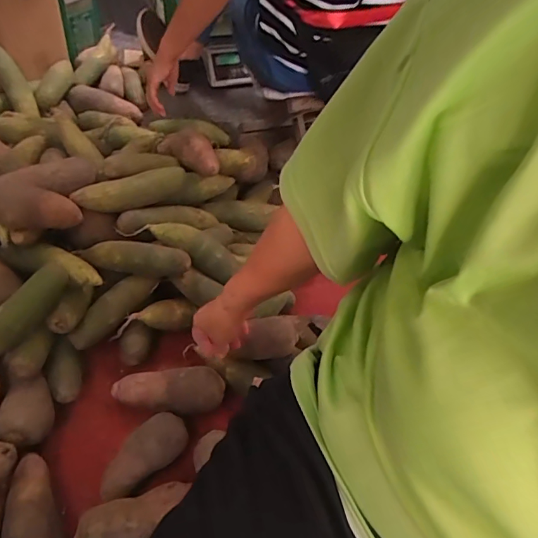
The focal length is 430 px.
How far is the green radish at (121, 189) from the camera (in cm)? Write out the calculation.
Edge pixels: (73, 201), (186, 174)
True size ≈ 20.3 cm
Size in pixels = √((186 - 73)² + (201 - 174)²) = 116 px
Distance from the camera = focal length × true size / size in pixels = 430 × 20.3 / 116 = 75.2 cm
